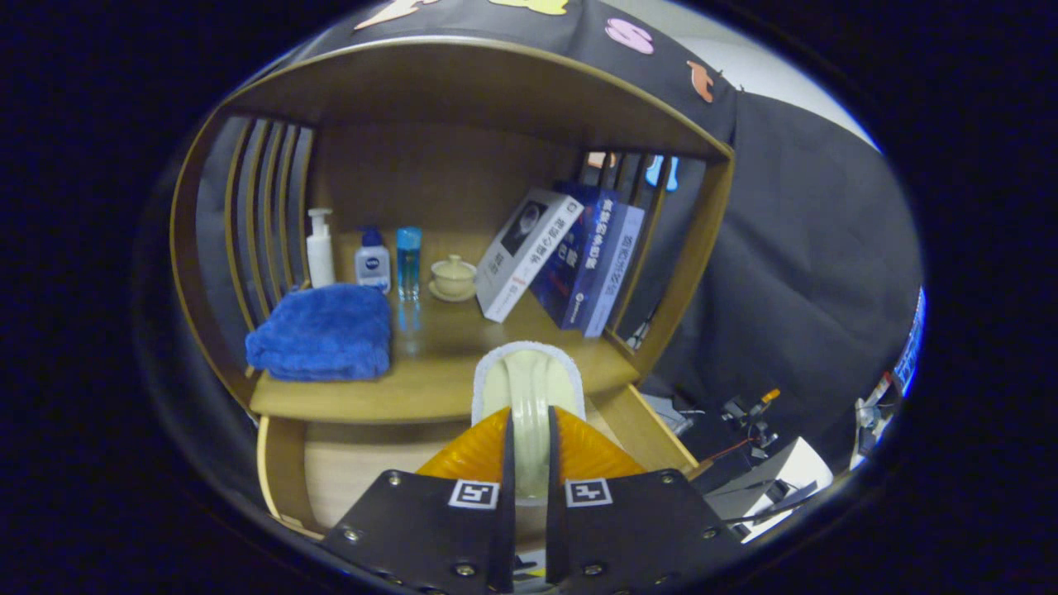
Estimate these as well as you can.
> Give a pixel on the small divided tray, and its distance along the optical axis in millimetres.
I don't see the small divided tray anywhere in the frame.
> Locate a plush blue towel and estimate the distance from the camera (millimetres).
column 322, row 334, 224 millimetres
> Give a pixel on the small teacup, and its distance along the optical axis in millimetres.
column 454, row 276, 416 millimetres
